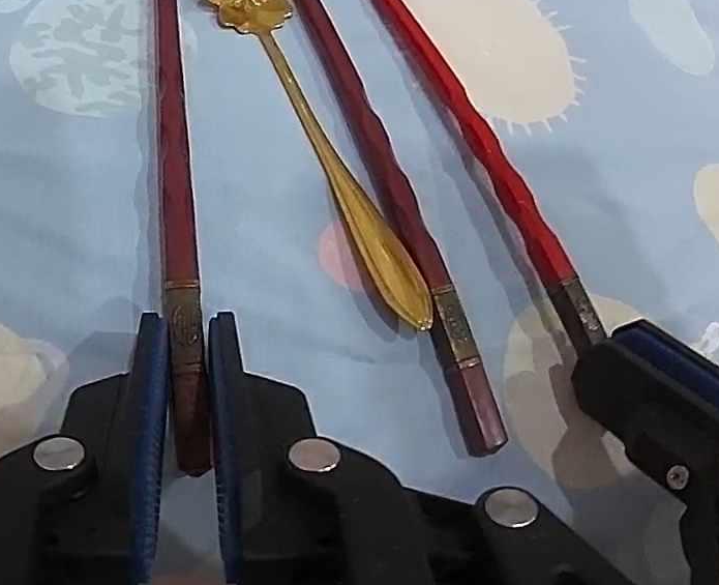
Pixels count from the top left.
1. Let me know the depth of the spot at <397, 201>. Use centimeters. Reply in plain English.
Along the camera's viewing axis, the spot at <397, 201> is 15.7 centimeters out.
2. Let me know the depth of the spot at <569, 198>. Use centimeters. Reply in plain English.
Along the camera's viewing axis, the spot at <569, 198> is 17.8 centimeters out.
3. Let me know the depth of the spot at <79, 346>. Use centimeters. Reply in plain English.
Along the camera's viewing axis, the spot at <79, 346> is 12.6 centimeters out.
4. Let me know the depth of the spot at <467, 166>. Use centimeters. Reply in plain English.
Along the camera's viewing axis, the spot at <467, 166> is 17.2 centimeters out.
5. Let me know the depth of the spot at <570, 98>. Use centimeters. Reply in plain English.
Along the camera's viewing axis, the spot at <570, 98> is 19.4 centimeters out.
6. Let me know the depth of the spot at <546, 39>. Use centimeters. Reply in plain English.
Along the camera's viewing axis, the spot at <546, 39> is 20.1 centimeters out.
